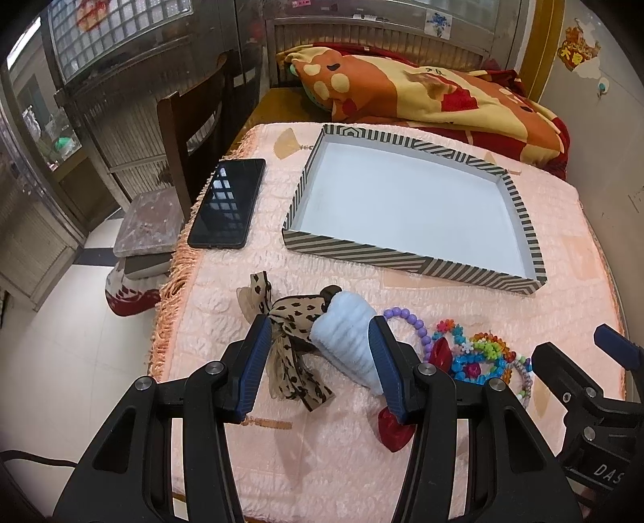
> How far into the scene is the point at [488, 106], counting from the camera, in cm? Reply in plain English.
The point at [488, 106] sits about 32.4 cm away.
> What's the distance from my viewpoint to the point at [129, 152], in cm? Reply in plain English.
About 71.5 cm.
> The point at [488, 106] from the point at [129, 152], distance, in cm? Reply in plain English.
Straight line: 117.2 cm.
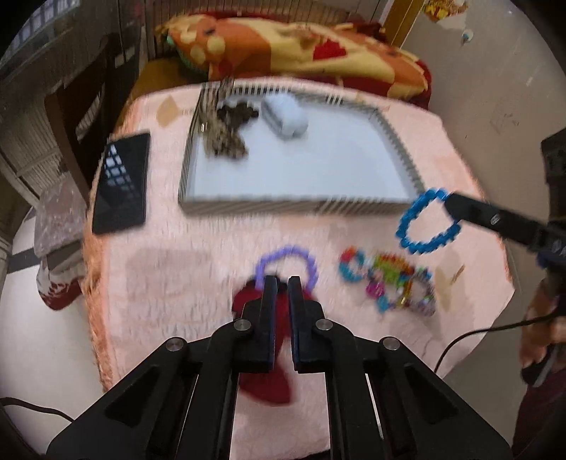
> How far into the scene is the point at [292, 259], counting from the camera, in cm? Reply in plain English.
The point at [292, 259] sits about 22.7 cm away.
> What's the distance from my viewpoint to the point at [243, 353], in cm? Reply in plain English.
About 6.7 cm.
> The point at [443, 307] from the point at [276, 191], distance, in cm? Reply in plain English.
Straight line: 28.8 cm.
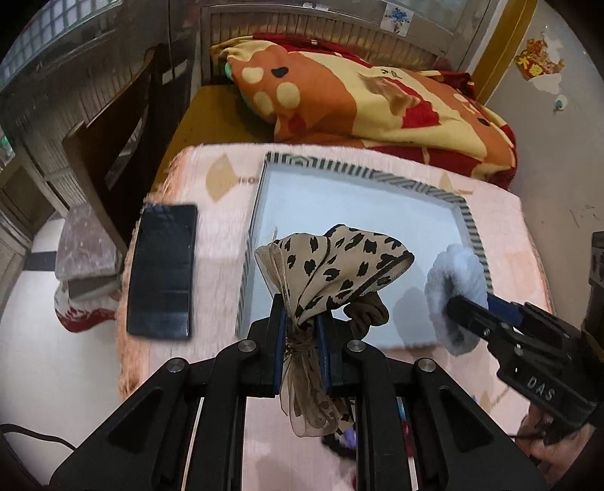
> How far into the scene is the point at [272, 194], counting from the camera, in cm? Reply in plain English.
The point at [272, 194] sits about 29.0 cm away.
> What's the distance from my viewpoint to the point at [362, 303], in cm? Reply in plain English.
About 13.1 cm.
> The point at [251, 152] from the point at [487, 187], distance, in cm? Reply in plain English.
Straight line: 48.6 cm.
